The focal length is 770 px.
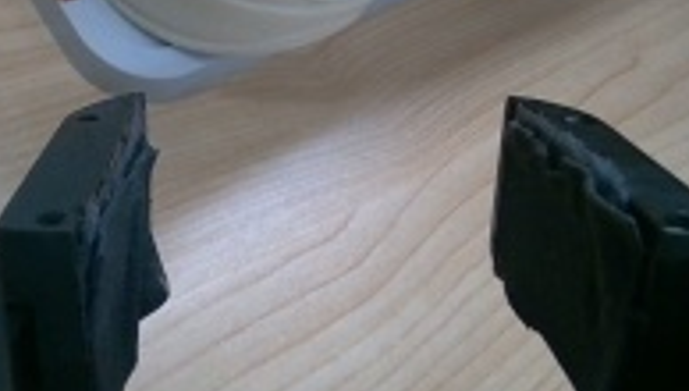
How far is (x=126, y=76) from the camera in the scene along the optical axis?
0.616 feet

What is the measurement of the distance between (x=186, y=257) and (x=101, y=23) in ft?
0.207

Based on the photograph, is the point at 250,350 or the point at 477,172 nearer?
the point at 250,350

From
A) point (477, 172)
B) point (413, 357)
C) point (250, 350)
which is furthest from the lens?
point (477, 172)

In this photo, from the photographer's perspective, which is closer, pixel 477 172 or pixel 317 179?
pixel 317 179

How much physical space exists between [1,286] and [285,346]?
0.417ft

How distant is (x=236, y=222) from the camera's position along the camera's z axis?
19.9 cm

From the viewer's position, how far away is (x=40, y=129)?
0.182 meters

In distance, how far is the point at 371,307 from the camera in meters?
0.209

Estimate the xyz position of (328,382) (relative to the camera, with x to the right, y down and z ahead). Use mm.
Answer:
(-5, 46, 195)

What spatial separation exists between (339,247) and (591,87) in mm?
131

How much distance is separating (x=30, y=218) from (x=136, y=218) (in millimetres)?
22

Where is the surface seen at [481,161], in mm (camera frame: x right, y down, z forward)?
(42, -11, 249)

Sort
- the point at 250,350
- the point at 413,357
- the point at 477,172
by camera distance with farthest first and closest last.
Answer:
the point at 477,172, the point at 413,357, the point at 250,350

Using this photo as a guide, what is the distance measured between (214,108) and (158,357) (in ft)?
0.229

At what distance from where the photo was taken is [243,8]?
0.583 ft

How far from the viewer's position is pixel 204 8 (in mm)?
179

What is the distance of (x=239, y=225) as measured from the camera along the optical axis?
19.9 cm

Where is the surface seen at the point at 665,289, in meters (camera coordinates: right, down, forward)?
(0.030, 0.009, 0.078)

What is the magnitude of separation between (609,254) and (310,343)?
12.2 cm

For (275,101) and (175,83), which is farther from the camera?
(275,101)

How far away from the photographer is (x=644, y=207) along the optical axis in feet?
0.261

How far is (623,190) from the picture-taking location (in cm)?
8.4
